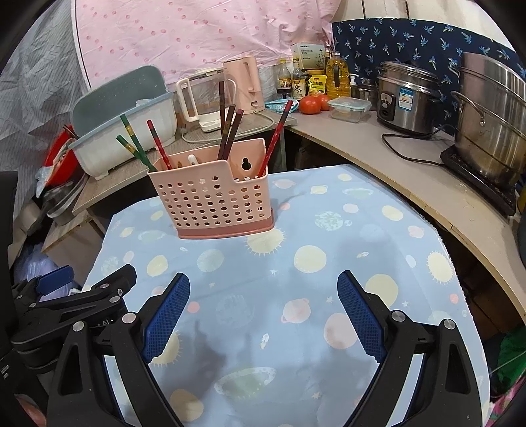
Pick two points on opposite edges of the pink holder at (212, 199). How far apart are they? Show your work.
Actual size ≈ 15.9 cm
Opposite edges: (204, 147), (218, 238)
Apparent size = sqrt((218 - 204)^2 + (238 - 147)^2) = 92 px
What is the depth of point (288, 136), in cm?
77.6
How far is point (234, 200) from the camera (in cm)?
31.3
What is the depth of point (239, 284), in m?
0.28
